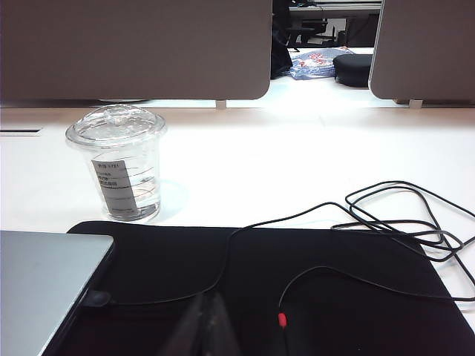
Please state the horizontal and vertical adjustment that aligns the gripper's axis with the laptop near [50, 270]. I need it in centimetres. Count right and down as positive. (-15.2, 13.0)
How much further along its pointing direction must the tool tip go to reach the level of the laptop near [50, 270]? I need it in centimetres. 13.3
